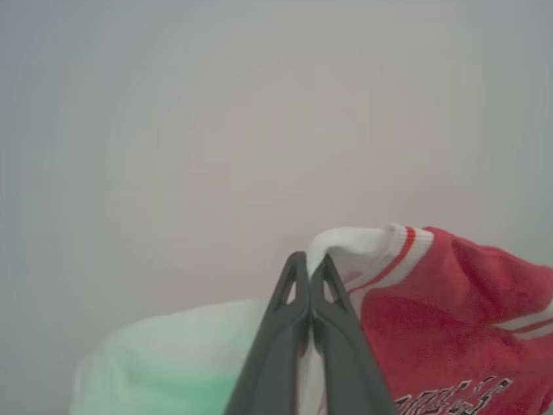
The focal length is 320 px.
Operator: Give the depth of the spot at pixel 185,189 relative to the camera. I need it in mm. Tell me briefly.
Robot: I'd estimate 298 millimetres.
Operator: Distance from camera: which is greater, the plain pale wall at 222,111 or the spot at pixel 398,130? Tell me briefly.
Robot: The spot at pixel 398,130 is the more distant one.
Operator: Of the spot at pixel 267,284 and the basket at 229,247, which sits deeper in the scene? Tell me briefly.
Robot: I don't see any basket in this image.
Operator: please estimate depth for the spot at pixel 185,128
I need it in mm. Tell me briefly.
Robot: It's roughly 286 millimetres from the lens.
